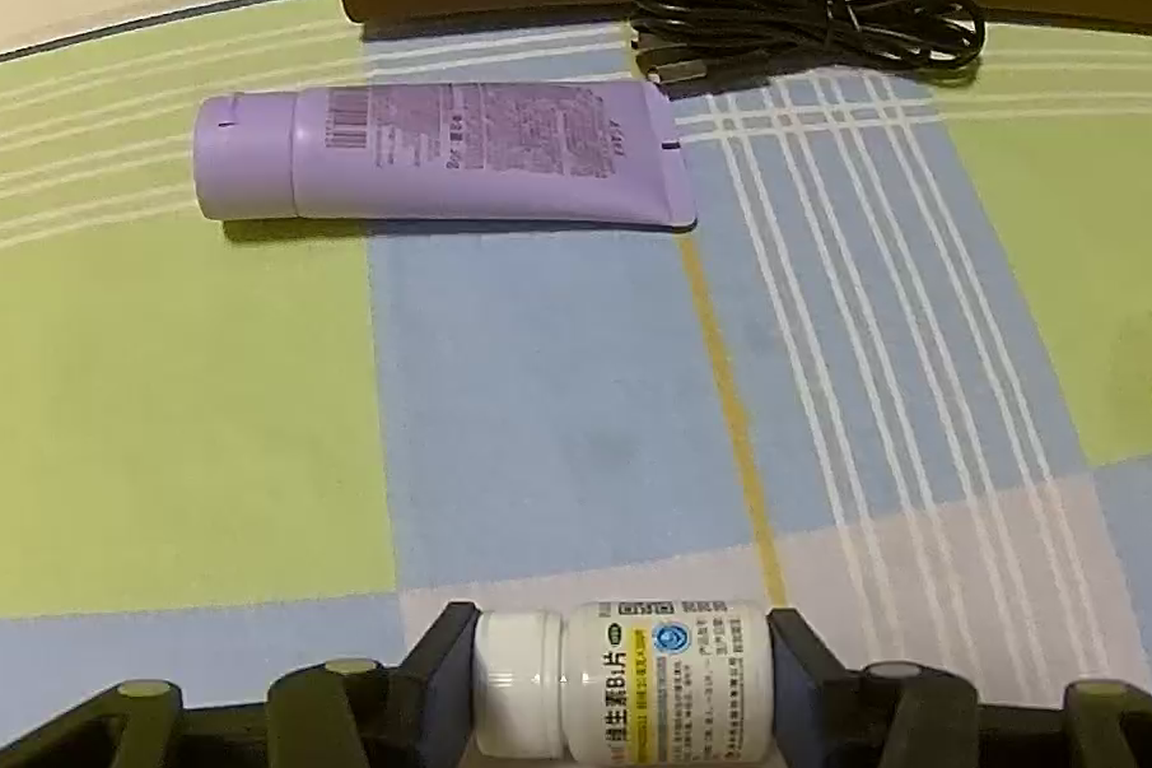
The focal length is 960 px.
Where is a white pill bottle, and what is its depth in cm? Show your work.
Position in the image: (612, 683)
Endpoints: (622, 601), (622, 766)
Size in the image = 766 − 601 = 165 px
Physical size ≈ 2.3 cm
Depth = focal length × physical size / size in the image = 960 × 2.3 / 165 = 13.4 cm
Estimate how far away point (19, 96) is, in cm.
20.6
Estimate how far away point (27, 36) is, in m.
0.21
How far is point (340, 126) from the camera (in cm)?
17.4
